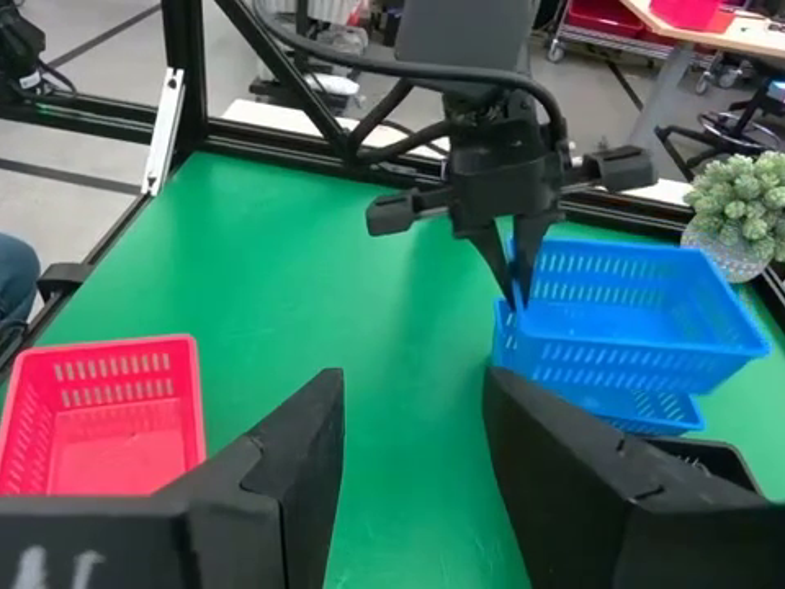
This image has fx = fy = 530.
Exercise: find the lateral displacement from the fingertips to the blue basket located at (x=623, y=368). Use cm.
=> Close to 16.9 cm to the right.
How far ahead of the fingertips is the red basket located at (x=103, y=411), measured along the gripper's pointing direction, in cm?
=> Approximately 23.3 cm.
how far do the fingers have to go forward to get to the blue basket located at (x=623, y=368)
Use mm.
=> Around 228 mm forward.
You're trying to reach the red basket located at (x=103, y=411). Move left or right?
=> Hmm, left.
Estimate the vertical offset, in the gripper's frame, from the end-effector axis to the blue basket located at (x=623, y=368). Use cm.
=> Move the gripper 11.6 cm down.
